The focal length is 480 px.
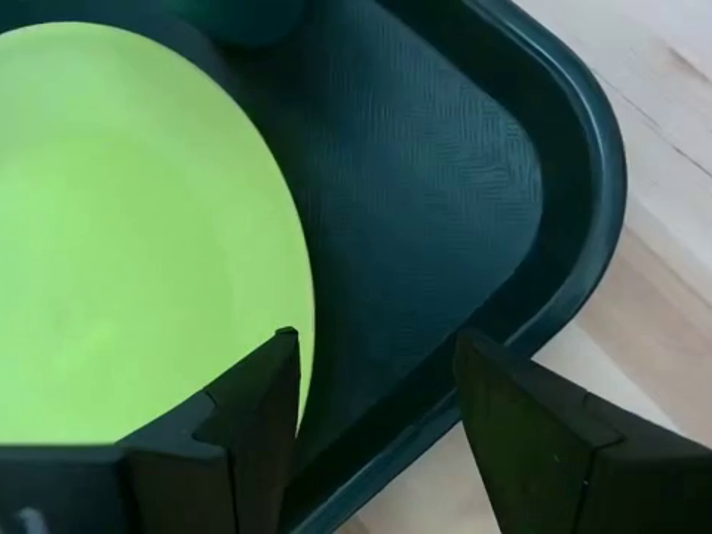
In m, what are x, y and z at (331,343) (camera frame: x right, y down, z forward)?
(-0.010, 0.031, 0.197)

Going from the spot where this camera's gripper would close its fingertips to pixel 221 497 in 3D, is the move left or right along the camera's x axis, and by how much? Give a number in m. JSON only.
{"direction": "left", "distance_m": 0.020}

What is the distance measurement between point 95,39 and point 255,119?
2.82 inches

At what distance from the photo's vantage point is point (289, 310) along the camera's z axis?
179 mm

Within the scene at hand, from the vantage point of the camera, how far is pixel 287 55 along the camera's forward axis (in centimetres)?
20.5

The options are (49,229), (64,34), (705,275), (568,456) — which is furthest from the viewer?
(49,229)

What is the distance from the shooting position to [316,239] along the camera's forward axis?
200 millimetres

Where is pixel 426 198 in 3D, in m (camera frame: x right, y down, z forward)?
(0.027, -0.027, 0.191)

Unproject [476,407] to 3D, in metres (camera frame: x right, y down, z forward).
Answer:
(0.023, 0.027, 0.093)

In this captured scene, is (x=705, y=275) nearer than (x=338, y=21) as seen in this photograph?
Yes

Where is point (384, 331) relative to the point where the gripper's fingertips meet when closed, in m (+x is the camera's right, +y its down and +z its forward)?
(0.006, 0.006, 0.083)

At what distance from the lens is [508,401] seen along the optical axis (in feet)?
0.26

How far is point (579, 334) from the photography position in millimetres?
178

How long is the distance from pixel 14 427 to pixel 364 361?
17.2 centimetres

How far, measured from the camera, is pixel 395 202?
193 mm

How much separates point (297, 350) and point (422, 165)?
0.12 meters

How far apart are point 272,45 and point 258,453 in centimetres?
18.4

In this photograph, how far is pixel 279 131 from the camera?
20.4 centimetres

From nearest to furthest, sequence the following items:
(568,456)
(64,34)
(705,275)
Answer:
(568,456) < (705,275) < (64,34)

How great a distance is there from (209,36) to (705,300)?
210 mm

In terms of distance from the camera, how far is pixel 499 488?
8.5 centimetres

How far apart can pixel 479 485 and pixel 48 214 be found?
0.734ft

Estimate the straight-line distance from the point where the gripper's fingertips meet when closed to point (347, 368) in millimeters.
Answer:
88

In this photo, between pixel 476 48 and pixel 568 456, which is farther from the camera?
pixel 476 48

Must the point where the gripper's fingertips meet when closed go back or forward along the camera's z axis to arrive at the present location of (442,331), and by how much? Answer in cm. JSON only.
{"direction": "forward", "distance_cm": 7.8}

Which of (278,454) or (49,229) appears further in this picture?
(49,229)

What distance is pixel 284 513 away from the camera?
185 millimetres
